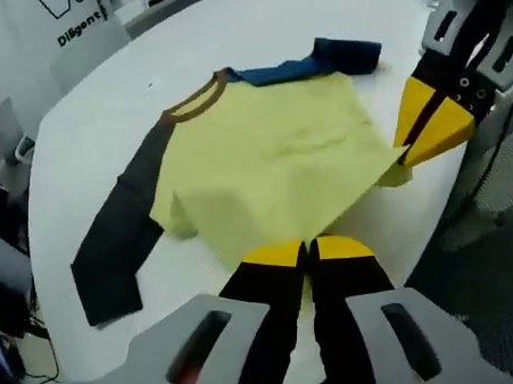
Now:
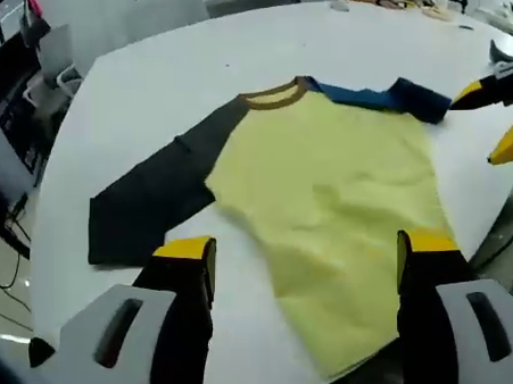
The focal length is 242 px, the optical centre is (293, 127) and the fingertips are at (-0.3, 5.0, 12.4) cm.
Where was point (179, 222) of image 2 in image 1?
[143, 260]
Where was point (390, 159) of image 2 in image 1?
[322, 123]
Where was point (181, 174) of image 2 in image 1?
[132, 212]
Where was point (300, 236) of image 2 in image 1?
[250, 234]
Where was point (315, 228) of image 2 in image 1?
[262, 220]
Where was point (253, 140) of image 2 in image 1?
[185, 153]
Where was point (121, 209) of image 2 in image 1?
[96, 266]
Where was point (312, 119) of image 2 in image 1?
[237, 111]
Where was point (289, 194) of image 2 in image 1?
[229, 197]
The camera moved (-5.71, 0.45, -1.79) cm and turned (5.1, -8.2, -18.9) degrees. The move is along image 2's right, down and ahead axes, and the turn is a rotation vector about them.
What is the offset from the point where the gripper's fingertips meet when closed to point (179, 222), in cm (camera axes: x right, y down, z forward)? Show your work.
In image 1: (143, 260)
Lens distortion: too large to triangulate
Depth ≈ 24.5 cm
Right of the camera ≈ -13.3 cm
Down from the camera ≈ 11.0 cm
Offset = (right, down, depth) − fingertips = (-13.3, 11.0, 24.5) − (-0.3, 5.0, 12.4) = (-13.0, 6.0, 12.1) cm
Is that point where the fingertips would close? no
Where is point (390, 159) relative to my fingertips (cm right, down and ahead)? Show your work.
In image 1: (322, 123)
Lens distortion: too large to triangulate
Depth ≈ 30.9 cm
Right of the camera ≈ 13.3 cm
Down from the camera ≈ 4.3 cm
Offset = (right, down, depth) − fingertips = (13.3, 4.3, 30.9) − (-0.3, 5.0, 12.4) = (13.6, -0.7, 18.5) cm
Is that point where the fingertips would close? no
